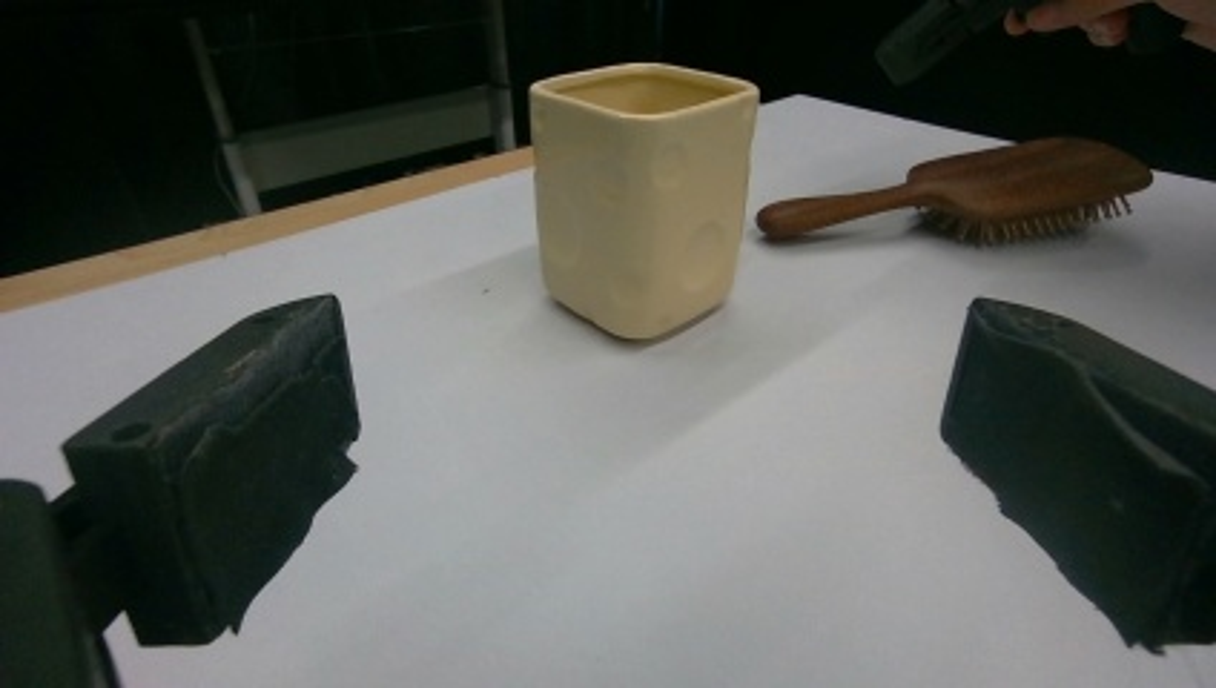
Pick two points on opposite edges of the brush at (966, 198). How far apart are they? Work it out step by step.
True span ≈ 24.9 cm
Edges: (761, 226), (1150, 173)
Span in pixels = √((1150 - 761)² + (226 - 173)²) = 393 px
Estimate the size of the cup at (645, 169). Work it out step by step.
True span ≈ 13.7 cm
Edges: (645, 64), (645, 336)
Span in pixels = 336 - 64 = 272 px
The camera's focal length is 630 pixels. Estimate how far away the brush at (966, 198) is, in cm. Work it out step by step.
Distance = focal length · true span / span in pixels = 630 · 24.9 / 393 = 39.9 cm
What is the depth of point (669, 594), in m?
0.193
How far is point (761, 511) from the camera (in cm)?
22.1
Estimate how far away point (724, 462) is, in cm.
24.0
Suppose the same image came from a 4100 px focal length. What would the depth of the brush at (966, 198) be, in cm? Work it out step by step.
Distance = focal length · true span / span in pixels = 4100 · 24.9 / 393 = 259.8 cm
